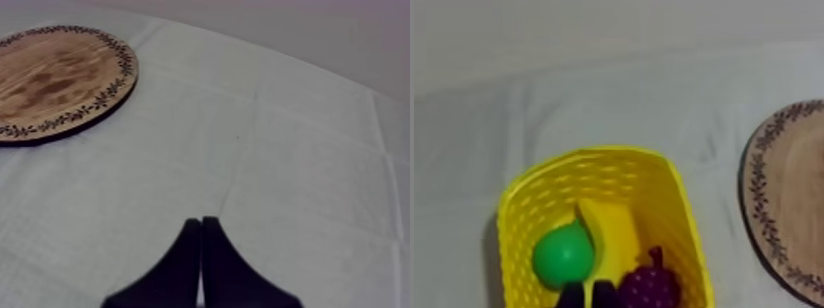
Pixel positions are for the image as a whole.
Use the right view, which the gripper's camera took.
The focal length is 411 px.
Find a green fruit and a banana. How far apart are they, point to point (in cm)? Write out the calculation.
Green fruit: pixel (564, 257), depth ≈ 42.9 cm
Banana: pixel (611, 237), depth ≈ 45.5 cm
Gap across the image ≈ 5.5 cm
Depth gap = 45.5 − 42.9 = 2.6 cm
Total distance = √(gap across the image² + depth gap²) = √(5.5² + 2.6²) = 6.1 cm
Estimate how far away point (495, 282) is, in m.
0.488
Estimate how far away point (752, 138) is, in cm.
52.1
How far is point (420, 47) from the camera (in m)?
0.569
